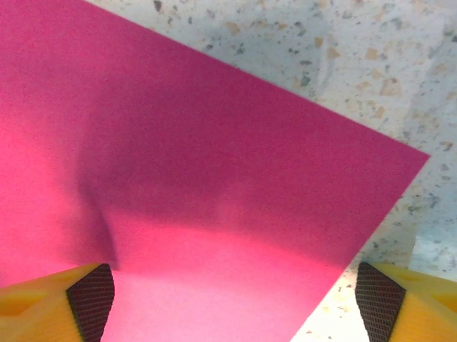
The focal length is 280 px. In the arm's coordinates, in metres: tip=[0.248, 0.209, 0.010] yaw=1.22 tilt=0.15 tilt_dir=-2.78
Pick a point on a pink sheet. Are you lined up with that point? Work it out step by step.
Pink sheet: pixel (230, 195)
Spot straight below the gripper: (234, 270)
Offset right in the picture ≈ -0.001 m
Offset up in the picture ≈ 0.028 m
Picture right, in the arm's axes = (cos(yaw), sin(yaw)) = (cos(1.22), sin(1.22)) = (0.344, 0.939)
Picture up, in the arm's axes = (-sin(yaw), cos(yaw)) = (-0.939, 0.344)
Move = offset right * picture right + offset up * picture up = -0.001 * (0.344, 0.939) + 0.028 * (-0.939, 0.344) = (-0.027, 0.009) m
Target = tip + move = (0.248, 0.209) + (-0.027, 0.009) = (0.221, 0.218) m
Distance to move = sqrt((-0.027)^2 + 0.009^2) = 0.028 m
Lined up (within 0.02 m)? 0.028 >= 0.02, so no
